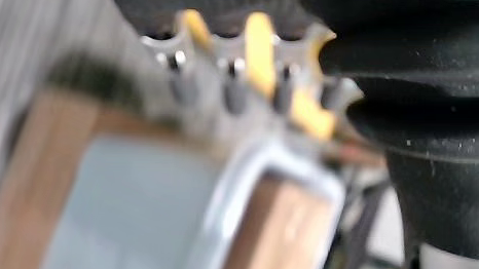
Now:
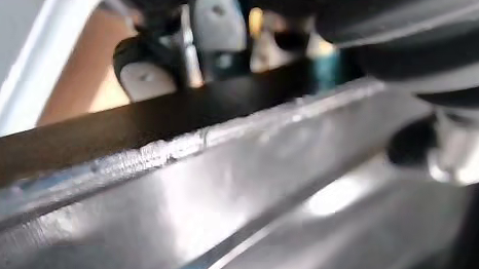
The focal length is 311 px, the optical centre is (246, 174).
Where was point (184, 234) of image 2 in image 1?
out of view
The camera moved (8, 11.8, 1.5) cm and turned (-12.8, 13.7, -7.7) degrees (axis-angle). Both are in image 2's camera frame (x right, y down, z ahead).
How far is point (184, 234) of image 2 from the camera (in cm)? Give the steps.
Same point in image 1: out of view, so can't triangulate
Estimated depth ≈ 8.2 cm
